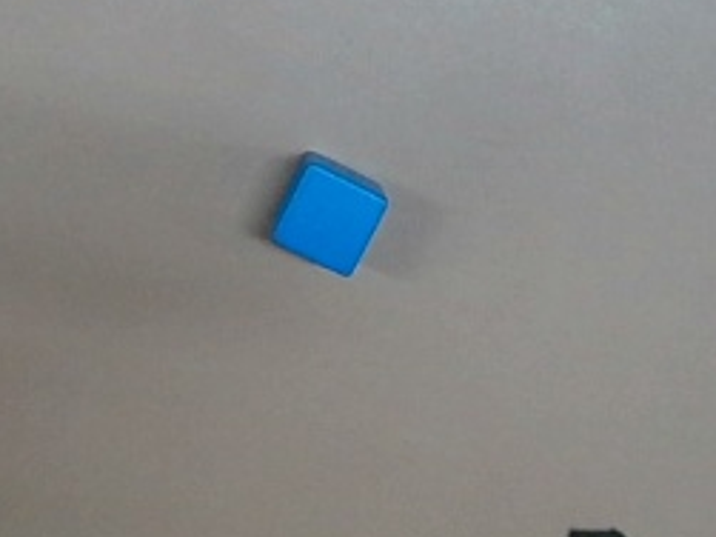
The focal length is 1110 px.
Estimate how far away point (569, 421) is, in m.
0.680
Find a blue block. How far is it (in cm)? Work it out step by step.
Location: (329, 215)
Edges: (288, 195), (372, 237)
Span in pixels = sqrt((372 - 288)**2 + (237 - 195)**2) = 94 px
True span ~ 5.2 cm
Depth = focal length * true span / span in pixels = 1110 * 5.2 / 94 = 61.4 cm
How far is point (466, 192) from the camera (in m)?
0.659
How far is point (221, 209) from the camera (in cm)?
65.7
